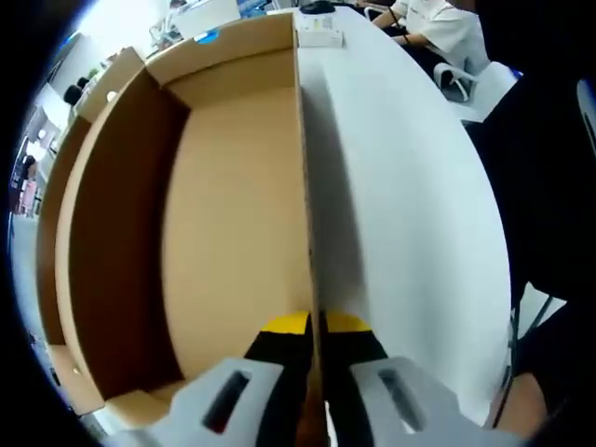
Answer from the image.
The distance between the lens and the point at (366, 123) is 160 millimetres.
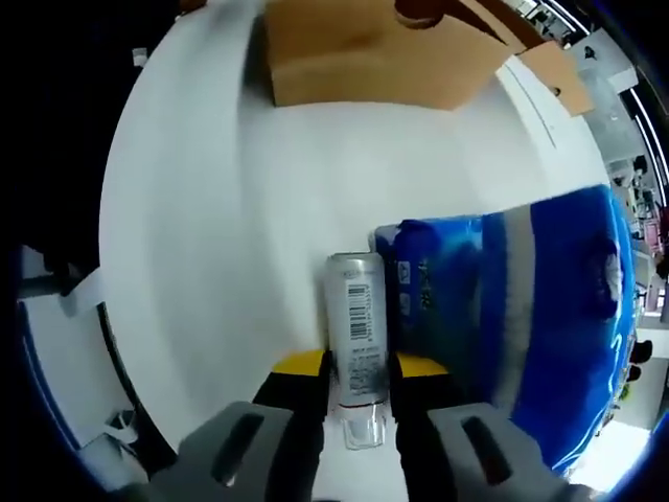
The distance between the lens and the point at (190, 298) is 112 millimetres.
